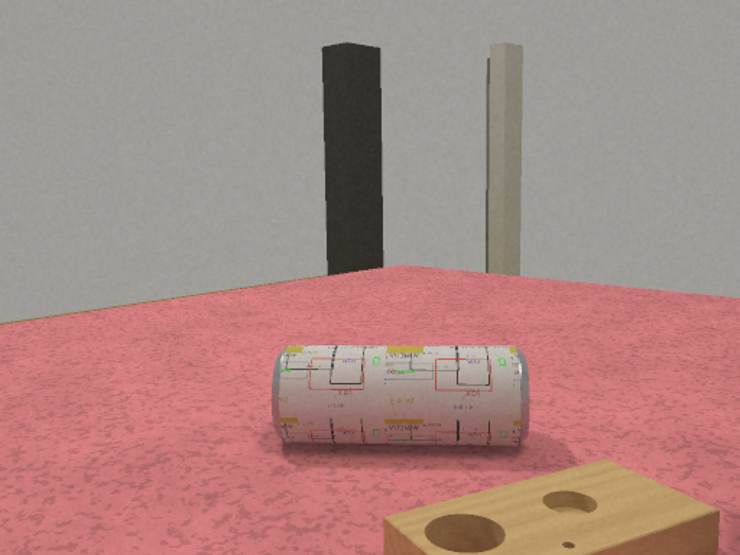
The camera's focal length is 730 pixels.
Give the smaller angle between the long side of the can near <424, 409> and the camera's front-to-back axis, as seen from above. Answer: 85 degrees.
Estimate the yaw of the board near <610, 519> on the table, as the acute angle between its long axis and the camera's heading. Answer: 63 degrees.
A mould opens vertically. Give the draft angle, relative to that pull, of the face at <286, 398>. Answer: 12 degrees.
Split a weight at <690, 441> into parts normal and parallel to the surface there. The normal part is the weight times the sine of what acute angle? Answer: 90 degrees.
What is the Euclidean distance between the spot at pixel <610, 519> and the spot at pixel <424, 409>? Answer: 12 centimeters.
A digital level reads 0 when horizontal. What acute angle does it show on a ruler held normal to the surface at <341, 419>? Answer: 13 degrees.
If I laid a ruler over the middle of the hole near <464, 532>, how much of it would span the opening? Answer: 3 centimeters.
